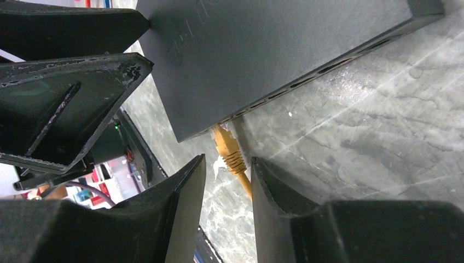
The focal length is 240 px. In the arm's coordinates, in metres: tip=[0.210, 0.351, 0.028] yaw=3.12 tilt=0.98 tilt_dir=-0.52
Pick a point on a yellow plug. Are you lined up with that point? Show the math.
Yellow plug: at (227, 148)
Spot straight below the gripper: (227, 160)
Error right in the picture ~ 0.002 m
Error up in the picture ~ 0.010 m
Picture right, in the arm's axes = (cos(yaw), sin(yaw)) = (cos(3.12), sin(3.12)) = (-1.000, 0.022)
Picture up, in the arm's axes = (-sin(yaw), cos(yaw)) = (-0.022, -1.000)
Move = error right * picture right + error up * picture up = 0.002 * (-1.000, 0.022) + 0.010 * (-0.022, -1.000) = (-0.002, -0.010) m
New position = tip + move = (0.210, 0.351) + (-0.002, -0.010) = (0.208, 0.341) m
Length of the move = sqrt((-0.002)**2 + (-0.010)**2) = 0.010 m
Lined up (within 0.02 m)? 0.010 < 0.02, so yes
